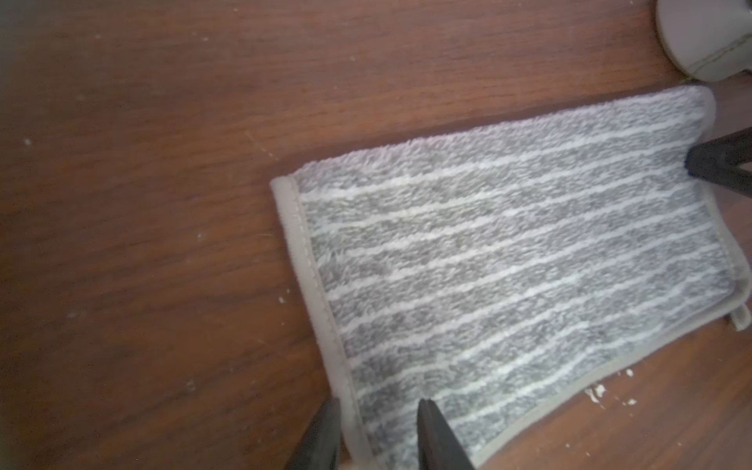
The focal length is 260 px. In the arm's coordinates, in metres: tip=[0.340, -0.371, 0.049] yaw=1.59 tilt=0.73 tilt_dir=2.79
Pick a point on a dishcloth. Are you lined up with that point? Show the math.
Dishcloth: pixel (508, 264)
Going straight down, the gripper lands at: (366, 382)
Error right in the image ≈ 0.067 m
Error up in the image ≈ 0.046 m
Image right, in the arm's axes = (cos(yaw), sin(yaw)) = (cos(1.59), sin(1.59)) = (-0.019, 1.000)
Image up, in the arm's axes = (-sin(yaw), cos(yaw)) = (-1.000, -0.019)
Move = error right × image right + error up × image up = 0.067 × (-0.019, 1.000) + 0.046 × (-1.000, -0.019) = (-0.047, 0.066) m
New position = tip + move = (0.340, -0.371) + (-0.047, 0.066) = (0.293, -0.305) m
Length of the move = √((-0.047)² + 0.066²) = 0.081 m
Lined up (within 0.02 m)? 0.081 ≥ 0.02, so no
